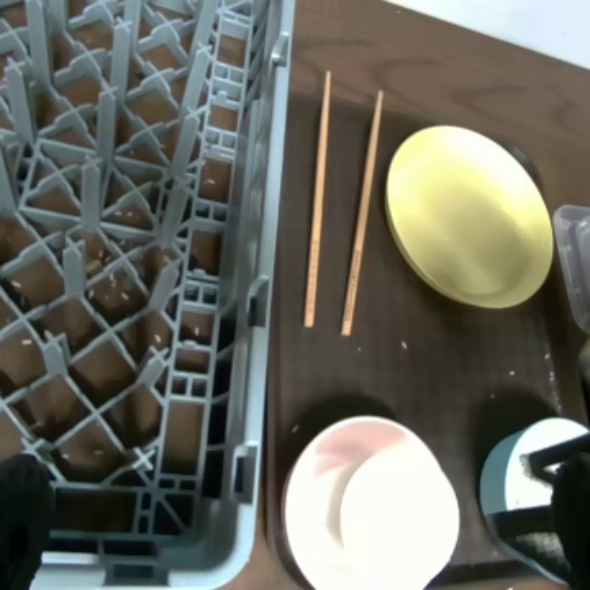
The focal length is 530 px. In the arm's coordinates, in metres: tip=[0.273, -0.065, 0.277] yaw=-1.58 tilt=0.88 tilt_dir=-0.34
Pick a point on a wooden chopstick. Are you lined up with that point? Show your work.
Wooden chopstick: pixel (374, 138)
Where the gripper would land if it went straight down: (135, 489)
Offset right in the image ≈ 0.181 m
Offset up in the image ≈ 0.310 m
Image right, in the arm's axes = (cos(yaw), sin(yaw)) = (cos(-1.58), sin(-1.58)) = (-0.009, -1.000)
Image up, in the arm's axes = (-sin(yaw), cos(yaw)) = (1.000, -0.009)
Move = offset right · image right + offset up · image up = 0.181 · (-0.009, -1.000) + 0.310 · (1.000, -0.009) = (0.308, -0.184) m
Goal = tip + move = (0.273, -0.065) + (0.308, -0.184) = (0.581, -0.249) m
Length of the move = √(0.308² + (-0.184)²) = 0.359 m
Lined up (within 0.02 m)? 0.359 ≥ 0.02, so no
